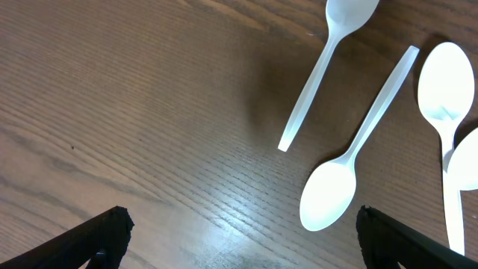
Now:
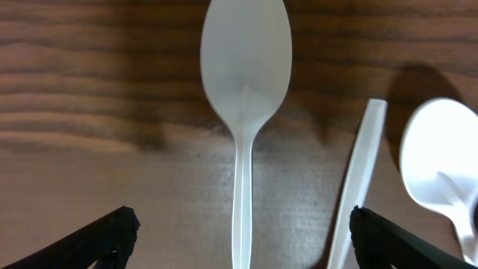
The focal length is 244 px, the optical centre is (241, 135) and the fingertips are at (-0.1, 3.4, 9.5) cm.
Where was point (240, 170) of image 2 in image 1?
[322, 59]
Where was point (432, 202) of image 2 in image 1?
[430, 117]
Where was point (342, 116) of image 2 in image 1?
[392, 51]
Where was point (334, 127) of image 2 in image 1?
[385, 56]
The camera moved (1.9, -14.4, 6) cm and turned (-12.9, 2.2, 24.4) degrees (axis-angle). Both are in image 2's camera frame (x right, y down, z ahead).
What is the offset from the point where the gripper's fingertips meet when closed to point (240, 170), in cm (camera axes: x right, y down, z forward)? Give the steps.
Same point in image 1: (322, 59)
Lens distortion: small
Without the rotation = (322, 59) rotated by (12.9, -2.2, -24.4) degrees = (266, -33)
Disparity in y = -33 − 170 = -203 px
Pixels from centre = -33 − 135 = -168 px
Depth = (focal length × move down − pixels from centre × move ahead) ÷ disparity = (244 × (-14.4) − (-168) × 6) ÷ (-203) = (-3513.6 − (-1008)) ÷ (-203) = -2505.6 ÷ (-203) = 12.3 cm
Right of the camera = (x − centre x) × depth ÷ focal length = (240 − 241) × 12.3 ÷ 244 = -0.1 cm
Down from the camera = (y − centre y) × depth ÷ focal length = (170 − 135) × 12.3 ÷ 244 = 1.8 cm
Offset = (right, down, depth) − fingertips = (-0.1, 1.8, 12.3) − (-0.1, 3.4, 9.5) = (0.0, -1.6, 2.8) cm
Between the fingers? no
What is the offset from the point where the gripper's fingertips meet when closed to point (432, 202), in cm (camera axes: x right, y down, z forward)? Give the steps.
Same point in image 1: (430, 117)
Lens distortion: small
Without the rotation = (430, 117) rotated by (12.9, -2.2, -24.4) degrees = (393, -18)
Disparity in y = -18 − 202 = -220 px
Pixels from centre = -18 − 135 = -153 px
Depth = (focal length × move down − pixels from centre × move ahead) ÷ disparity = (244 × (-14.4) − (-153) × 6) ÷ (-220) = (-3513.6 − (-918)) ÷ (-220) = -2595.6 ÷ (-220) = 11.8 cm
Right of the camera ≈ 9.4 cm
Down from the camera ≈ 3.3 cm
Offset = (right, down, depth) − fingertips = (9.4, 3.3, 11.8) − (-0.1, 3.4, 9.5) = (9.5, -0.1, 2.3) cm
Between the fingers? no
